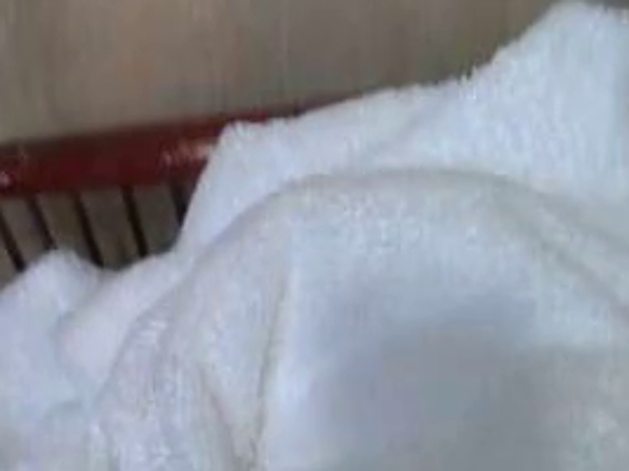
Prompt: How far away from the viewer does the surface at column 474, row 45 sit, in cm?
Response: 29.9

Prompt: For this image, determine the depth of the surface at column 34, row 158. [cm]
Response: 28.0

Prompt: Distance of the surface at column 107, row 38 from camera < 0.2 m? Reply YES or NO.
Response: NO

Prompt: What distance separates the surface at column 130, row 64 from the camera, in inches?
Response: 11.1

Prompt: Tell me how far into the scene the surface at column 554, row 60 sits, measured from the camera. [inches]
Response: 9.2

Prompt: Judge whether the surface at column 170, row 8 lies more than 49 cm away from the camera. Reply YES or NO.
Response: NO

